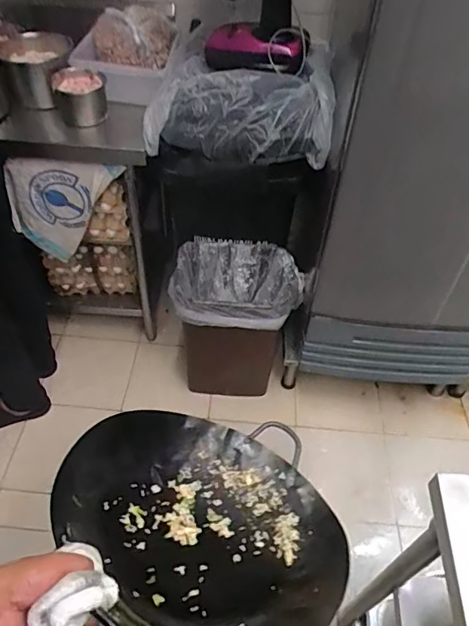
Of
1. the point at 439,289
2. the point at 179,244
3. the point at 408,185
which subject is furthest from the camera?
the point at 179,244

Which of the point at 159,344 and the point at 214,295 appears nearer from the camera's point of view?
the point at 214,295

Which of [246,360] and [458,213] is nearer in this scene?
[458,213]

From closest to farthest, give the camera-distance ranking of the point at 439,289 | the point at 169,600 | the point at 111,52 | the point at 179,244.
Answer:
1. the point at 169,600
2. the point at 439,289
3. the point at 111,52
4. the point at 179,244

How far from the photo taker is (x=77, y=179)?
1293mm

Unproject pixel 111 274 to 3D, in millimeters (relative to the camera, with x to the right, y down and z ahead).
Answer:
(-444, -141, 1749)

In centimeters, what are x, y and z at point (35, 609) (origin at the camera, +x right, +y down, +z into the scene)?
(-17.9, 26.8, 43.6)

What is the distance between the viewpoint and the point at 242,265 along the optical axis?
1.525 meters

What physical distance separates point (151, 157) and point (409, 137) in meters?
0.624

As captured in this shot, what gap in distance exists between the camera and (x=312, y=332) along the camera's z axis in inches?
55.31

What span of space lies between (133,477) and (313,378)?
1045 millimetres

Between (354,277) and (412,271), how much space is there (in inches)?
5.50

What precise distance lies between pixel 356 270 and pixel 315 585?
0.768 meters

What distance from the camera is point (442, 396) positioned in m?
1.741

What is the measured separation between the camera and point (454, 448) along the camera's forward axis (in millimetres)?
1608

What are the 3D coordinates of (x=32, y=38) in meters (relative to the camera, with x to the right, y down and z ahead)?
(-0.577, -0.781, 1.375)

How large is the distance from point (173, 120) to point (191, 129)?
0.048 meters

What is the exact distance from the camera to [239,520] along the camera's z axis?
2.771ft

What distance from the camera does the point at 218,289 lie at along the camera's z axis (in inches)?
61.93

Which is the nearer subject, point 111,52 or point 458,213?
point 458,213

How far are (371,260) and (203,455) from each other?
0.642 metres

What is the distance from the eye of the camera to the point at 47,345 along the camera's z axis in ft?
5.697

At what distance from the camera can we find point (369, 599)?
3.323 ft
